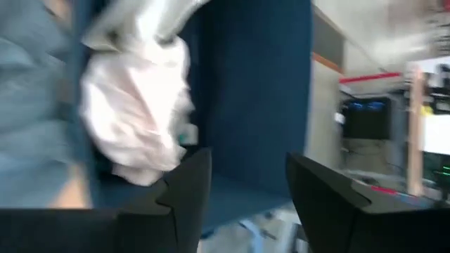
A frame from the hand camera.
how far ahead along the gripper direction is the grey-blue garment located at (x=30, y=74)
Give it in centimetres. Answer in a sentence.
Looking down the gripper's axis, the fingertips are behind the grey-blue garment located at (x=30, y=74) by 22.7 centimetres.
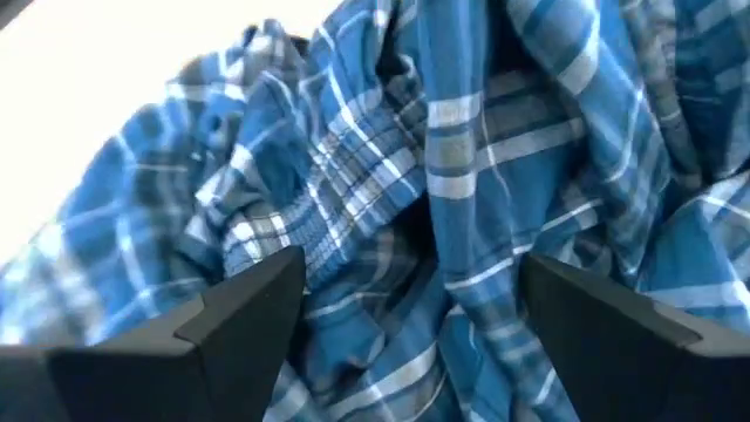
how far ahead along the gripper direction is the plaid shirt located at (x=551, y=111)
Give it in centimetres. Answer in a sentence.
Looking down the gripper's axis, the fingertips are behind the plaid shirt located at (x=551, y=111) by 0.5 centimetres.
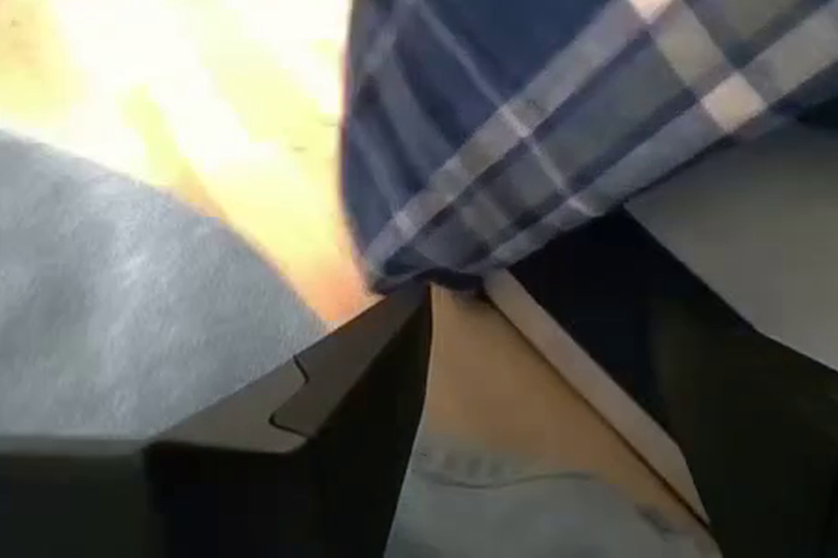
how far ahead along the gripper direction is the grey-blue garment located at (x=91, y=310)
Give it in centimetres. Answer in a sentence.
Looking down the gripper's axis, the fingertips are behind the grey-blue garment located at (x=91, y=310) by 7.4 centimetres.
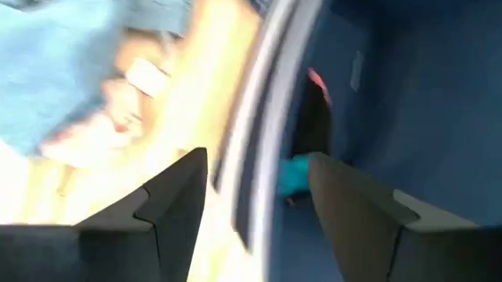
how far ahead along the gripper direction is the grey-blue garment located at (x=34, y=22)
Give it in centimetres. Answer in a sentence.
Looking down the gripper's axis, the fingertips are behind the grey-blue garment located at (x=34, y=22) by 19.6 centimetres.
